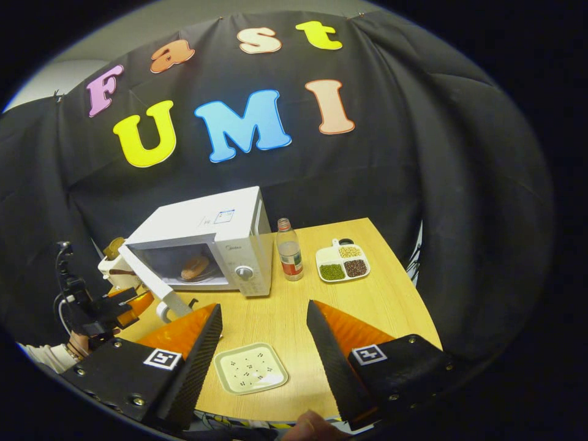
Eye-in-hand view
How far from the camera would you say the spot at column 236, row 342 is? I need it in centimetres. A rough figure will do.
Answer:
38
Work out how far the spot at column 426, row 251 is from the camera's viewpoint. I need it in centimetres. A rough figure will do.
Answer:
66
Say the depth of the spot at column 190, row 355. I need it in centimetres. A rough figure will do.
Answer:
6
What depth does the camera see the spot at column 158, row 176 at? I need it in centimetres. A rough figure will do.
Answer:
67
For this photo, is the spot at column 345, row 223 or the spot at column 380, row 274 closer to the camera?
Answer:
spot at column 380, row 274
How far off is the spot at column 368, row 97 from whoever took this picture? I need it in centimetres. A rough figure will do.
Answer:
64
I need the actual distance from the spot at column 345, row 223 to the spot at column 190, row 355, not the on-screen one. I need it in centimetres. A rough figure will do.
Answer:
78
